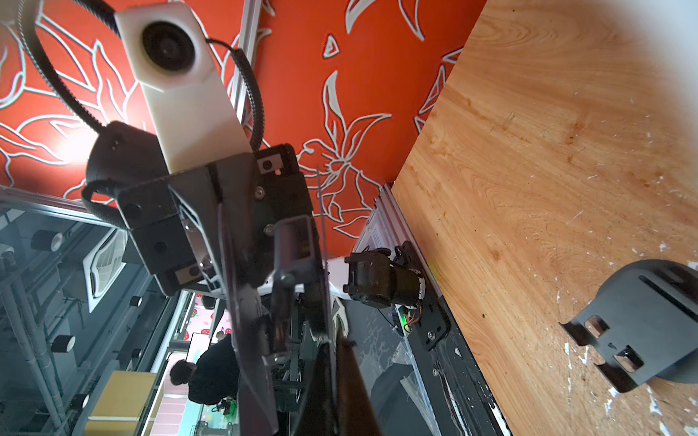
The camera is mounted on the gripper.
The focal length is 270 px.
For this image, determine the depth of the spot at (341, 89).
It's 61.2 cm away.
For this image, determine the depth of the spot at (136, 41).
It's 10.7 cm away.
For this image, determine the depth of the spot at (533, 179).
It's 36.3 cm away.
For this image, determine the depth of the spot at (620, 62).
It's 29.6 cm away.
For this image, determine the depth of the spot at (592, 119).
It's 31.2 cm away.
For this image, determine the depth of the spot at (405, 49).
It's 58.6 cm away.
